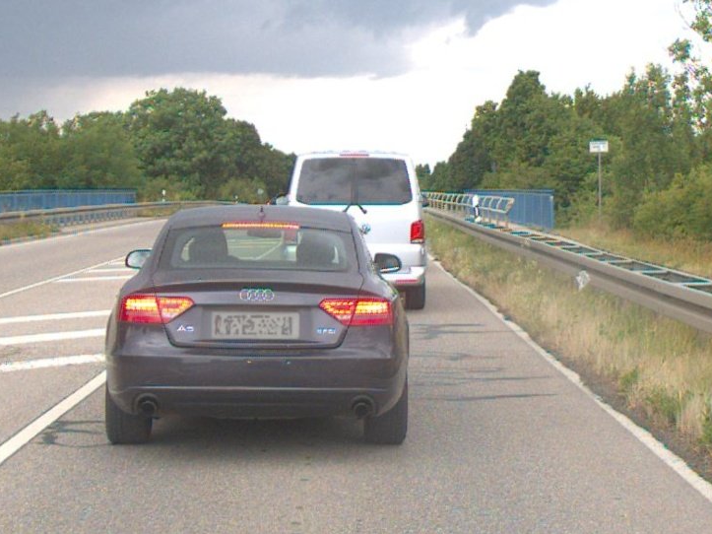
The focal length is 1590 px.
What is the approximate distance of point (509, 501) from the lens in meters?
8.06

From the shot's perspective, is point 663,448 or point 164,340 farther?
point 663,448

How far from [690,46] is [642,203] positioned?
11868 millimetres

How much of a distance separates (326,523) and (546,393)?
5.20 m

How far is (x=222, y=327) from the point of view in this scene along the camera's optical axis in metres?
8.88

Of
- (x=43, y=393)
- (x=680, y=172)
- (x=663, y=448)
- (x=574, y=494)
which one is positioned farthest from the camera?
(x=680, y=172)

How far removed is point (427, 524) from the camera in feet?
24.6

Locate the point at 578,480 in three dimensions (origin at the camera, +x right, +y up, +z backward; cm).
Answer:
(120, -109, -859)

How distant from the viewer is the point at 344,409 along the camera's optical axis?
885 centimetres

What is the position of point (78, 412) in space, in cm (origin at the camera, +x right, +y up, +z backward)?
(-192, -95, -1109)

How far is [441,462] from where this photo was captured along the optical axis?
9191 mm

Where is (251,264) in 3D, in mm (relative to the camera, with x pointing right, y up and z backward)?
(-614, 13, -9360)

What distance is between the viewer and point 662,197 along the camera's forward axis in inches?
1574

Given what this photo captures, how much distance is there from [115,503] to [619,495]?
2548mm

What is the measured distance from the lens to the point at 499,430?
10381 millimetres

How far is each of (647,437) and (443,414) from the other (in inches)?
63.9

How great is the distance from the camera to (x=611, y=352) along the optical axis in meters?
13.9

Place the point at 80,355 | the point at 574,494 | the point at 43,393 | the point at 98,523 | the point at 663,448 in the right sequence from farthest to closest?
the point at 80,355 > the point at 43,393 > the point at 663,448 > the point at 574,494 > the point at 98,523

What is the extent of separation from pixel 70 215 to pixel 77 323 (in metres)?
37.4

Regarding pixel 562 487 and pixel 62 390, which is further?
pixel 62 390

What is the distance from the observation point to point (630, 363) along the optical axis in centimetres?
1289

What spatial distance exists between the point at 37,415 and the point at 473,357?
513 cm

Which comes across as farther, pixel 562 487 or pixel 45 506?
pixel 562 487
